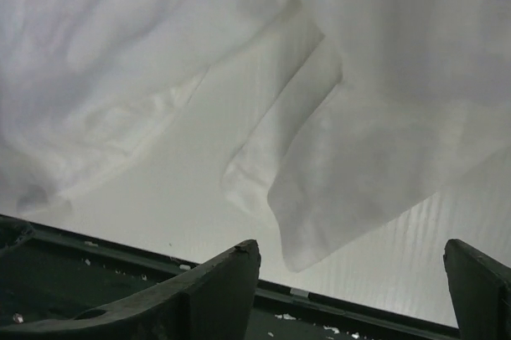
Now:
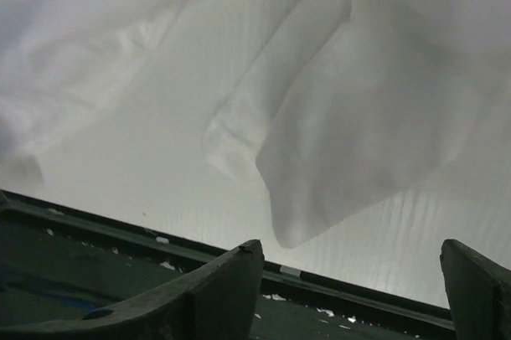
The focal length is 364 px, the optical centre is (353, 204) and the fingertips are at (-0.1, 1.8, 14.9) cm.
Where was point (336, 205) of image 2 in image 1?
[337, 232]
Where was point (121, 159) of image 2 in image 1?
[152, 198]
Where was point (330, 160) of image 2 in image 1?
[331, 194]
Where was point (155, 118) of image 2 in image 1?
[181, 163]
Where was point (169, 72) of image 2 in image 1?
[194, 125]
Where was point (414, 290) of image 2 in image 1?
[412, 308]
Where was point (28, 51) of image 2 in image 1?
[83, 115]
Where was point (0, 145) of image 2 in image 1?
[50, 188]
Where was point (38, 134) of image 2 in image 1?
[83, 178]
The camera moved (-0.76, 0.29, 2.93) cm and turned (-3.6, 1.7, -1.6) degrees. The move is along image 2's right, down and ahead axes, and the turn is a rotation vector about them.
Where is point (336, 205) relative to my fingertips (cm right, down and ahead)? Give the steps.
Same point in image 1: (337, 232)
Lens distortion: small
With the camera's turn undone = (337, 232) rotated by (3.6, -1.7, 1.6) degrees = (326, 208)
Parallax in x = 326 - 336 = -10 px
Pixels from centre = 326 - 353 = -27 px
Depth = (focal length · move right - pixels from centre · move ahead) / parallax = (364 · (-0.76) - (-27) · 2.93) / (-10) = (-276.64 - (-79.11)) / (-10) = -197.53 / (-10) = 19.8 cm
Right of the camera = (x - centre x) · depth / focal length = (336 - 353) · 19.8 / 364 = -0.9 cm
Down from the camera = (y - centre y) · depth / focal length = (205 - 204) · 19.8 / 364 = 0.1 cm
Offset = (right, down, depth) - fingertips = (-0.9, 0.1, 19.8) - (-0.1, 1.8, 14.9) = (-0.8, -1.7, 4.9) cm
Would closing now pinch that exact spot? no
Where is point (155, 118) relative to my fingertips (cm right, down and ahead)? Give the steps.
Same point in image 1: (181, 163)
Lens distortion: small
With the camera's turn undone = (181, 163) rotated by (3.6, -1.7, 1.6) degrees = (167, 134)
Parallax in y = 134 - 118 = 16 px
Pixels from centre = 134 - 204 = -70 px
Depth = (focal length · move down - pixels from centre · move ahead) / parallax = (364 · 0.29 - (-70) · 2.93) / 16 = (105.56 - (-205.1)) / 16 = 310.66 / 16 = 19.4 cm
Right of the camera = (x - centre x) · depth / focal length = (155 - 353) · 19.4 / 364 = -10.6 cm
Down from the camera = (y - centre y) · depth / focal length = (118 - 204) · 19.4 / 364 = -4.6 cm
Offset = (right, down, depth) - fingertips = (-10.6, -4.6, 19.4) - (-0.1, 1.8, 14.9) = (-10.5, -6.4, 4.5) cm
Would closing now pinch that exact spot? no
